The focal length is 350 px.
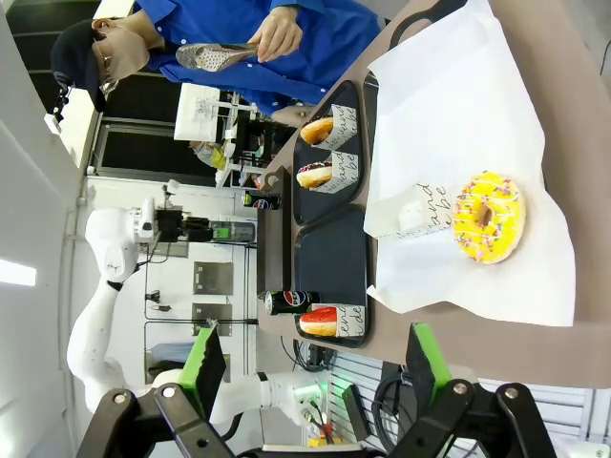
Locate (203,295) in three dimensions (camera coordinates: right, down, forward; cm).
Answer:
(-125.3, 72.9, 406.8)

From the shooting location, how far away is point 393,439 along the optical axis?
677mm

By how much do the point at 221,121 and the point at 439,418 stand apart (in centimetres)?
407.1

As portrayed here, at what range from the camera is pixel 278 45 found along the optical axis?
568 mm

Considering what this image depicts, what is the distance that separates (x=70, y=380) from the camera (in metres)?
3.234

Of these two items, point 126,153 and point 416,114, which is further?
point 126,153

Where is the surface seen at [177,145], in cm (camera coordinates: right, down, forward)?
(-174.7, -122.3, 435.0)

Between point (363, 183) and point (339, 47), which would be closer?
point (363, 183)

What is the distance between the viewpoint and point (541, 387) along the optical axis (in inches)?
14.66

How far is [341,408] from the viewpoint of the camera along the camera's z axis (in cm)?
89.8

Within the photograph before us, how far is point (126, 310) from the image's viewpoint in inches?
147.07

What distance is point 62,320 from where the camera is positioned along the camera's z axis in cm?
322.9

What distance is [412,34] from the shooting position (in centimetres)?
46.7

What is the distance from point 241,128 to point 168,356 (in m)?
2.844

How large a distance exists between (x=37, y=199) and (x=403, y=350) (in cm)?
357.7

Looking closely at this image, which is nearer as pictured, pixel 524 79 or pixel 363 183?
pixel 524 79

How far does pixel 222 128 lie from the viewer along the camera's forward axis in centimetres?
380.4

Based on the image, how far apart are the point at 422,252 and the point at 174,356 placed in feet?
13.292

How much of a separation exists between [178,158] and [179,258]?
1.340m

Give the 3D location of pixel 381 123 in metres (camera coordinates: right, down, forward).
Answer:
(0.124, -0.185, 0.540)

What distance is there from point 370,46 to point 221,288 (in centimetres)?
388.2

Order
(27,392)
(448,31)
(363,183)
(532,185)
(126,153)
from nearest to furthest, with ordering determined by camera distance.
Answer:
(532,185)
(448,31)
(363,183)
(27,392)
(126,153)

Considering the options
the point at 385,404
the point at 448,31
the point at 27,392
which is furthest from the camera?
the point at 27,392
